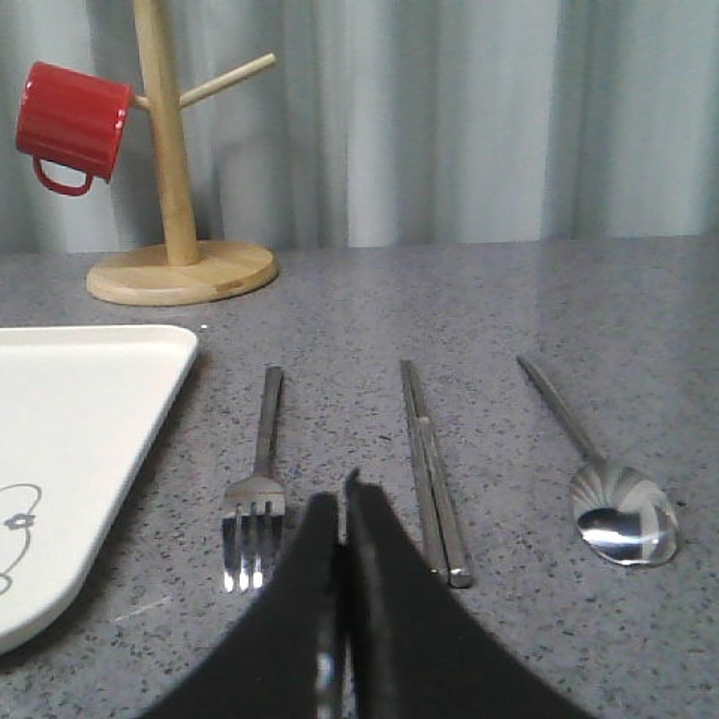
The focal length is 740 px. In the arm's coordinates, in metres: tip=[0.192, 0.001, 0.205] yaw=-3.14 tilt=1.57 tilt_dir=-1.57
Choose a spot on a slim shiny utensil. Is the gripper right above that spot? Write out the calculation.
Slim shiny utensil: pixel (626, 520)
Where the gripper would land: below the picture
Offset right in the picture: about 0.095 m
Offset up in the picture: about 0.134 m
Picture right, in the arm's axes = (cos(yaw), sin(yaw)) = (cos(-3.14), sin(-3.14)) = (-1.000, -0.002)
Picture up, in the arm's axes = (-sin(yaw), cos(yaw)) = (0.002, -1.000)
Move = offset right * picture right + offset up * picture up = 0.095 * (-1.000, -0.002) + 0.134 * (0.002, -1.000) = (-0.095, -0.134) m
New position = tip + move = (0.192, 0.001) + (-0.095, -0.134) = (0.097, -0.133) m
Length of the move = sqrt((-0.095)^2 + (-0.134)^2) = 0.164 m
Lined up (within 0.02 m)? 0.164 >= 0.02, so no
